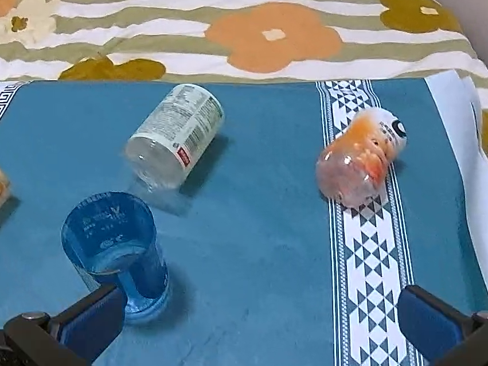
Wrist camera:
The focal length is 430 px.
Operator: Does the white bottle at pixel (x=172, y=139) measure less than 5 in in width? Reply YES or NO.
Robot: YES
Operator: In the picture, does the path from the white bottle to the blue cup go down or up?
Robot: Down
